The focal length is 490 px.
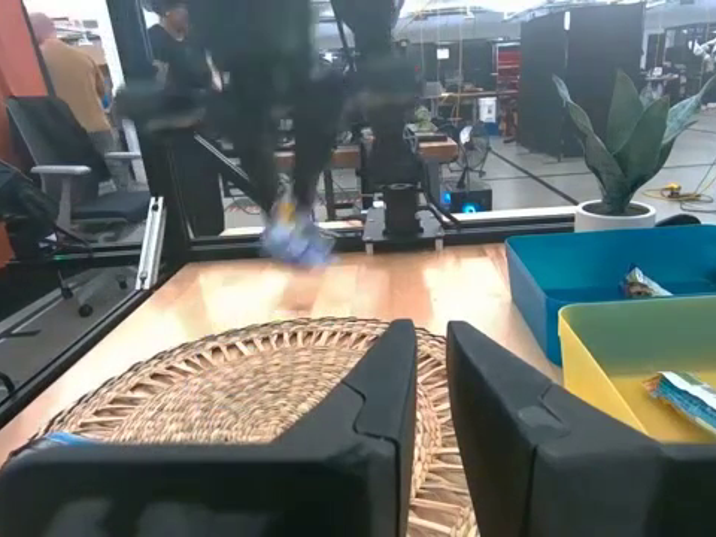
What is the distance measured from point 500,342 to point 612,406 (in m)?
0.194

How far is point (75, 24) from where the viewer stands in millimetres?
3531

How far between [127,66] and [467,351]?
2.586ft

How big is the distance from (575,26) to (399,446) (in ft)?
17.285

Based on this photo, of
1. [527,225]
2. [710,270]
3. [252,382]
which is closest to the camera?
[252,382]

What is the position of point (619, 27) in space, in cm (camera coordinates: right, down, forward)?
(240.3, -221.3, 416.9)

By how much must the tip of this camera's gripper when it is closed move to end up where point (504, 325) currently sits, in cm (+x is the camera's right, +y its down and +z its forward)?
(14.0, 4.4, 39.5)

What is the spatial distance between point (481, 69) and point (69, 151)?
365.5cm

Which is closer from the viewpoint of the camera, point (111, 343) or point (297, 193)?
point (297, 193)

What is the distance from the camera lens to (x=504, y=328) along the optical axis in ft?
1.629

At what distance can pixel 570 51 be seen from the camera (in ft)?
14.473

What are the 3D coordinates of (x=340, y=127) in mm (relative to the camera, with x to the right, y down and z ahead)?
(-11, -91, 308)

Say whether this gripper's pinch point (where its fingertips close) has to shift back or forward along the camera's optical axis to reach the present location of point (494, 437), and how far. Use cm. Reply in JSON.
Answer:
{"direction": "back", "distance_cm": 3.6}

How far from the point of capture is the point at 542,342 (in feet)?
1.447

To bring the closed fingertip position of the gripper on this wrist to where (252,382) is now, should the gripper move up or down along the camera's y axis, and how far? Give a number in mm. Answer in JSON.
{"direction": "down", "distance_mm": 85}

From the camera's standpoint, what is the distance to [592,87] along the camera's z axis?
440.2 cm

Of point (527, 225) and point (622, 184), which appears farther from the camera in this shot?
point (527, 225)

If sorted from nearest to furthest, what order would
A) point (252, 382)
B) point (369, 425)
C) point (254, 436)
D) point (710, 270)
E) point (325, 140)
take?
1. point (369, 425)
2. point (325, 140)
3. point (254, 436)
4. point (252, 382)
5. point (710, 270)

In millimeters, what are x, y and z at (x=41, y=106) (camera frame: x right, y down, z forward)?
(-1855, -950, 2903)

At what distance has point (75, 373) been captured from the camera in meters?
0.499

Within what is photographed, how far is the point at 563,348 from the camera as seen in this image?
0.379m

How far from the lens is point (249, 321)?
22.58 inches

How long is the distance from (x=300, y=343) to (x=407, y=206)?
0.326 metres

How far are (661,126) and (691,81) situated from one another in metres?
4.535

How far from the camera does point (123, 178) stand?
345.2cm

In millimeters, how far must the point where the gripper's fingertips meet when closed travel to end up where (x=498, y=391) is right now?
39

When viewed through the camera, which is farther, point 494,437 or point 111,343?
point 111,343
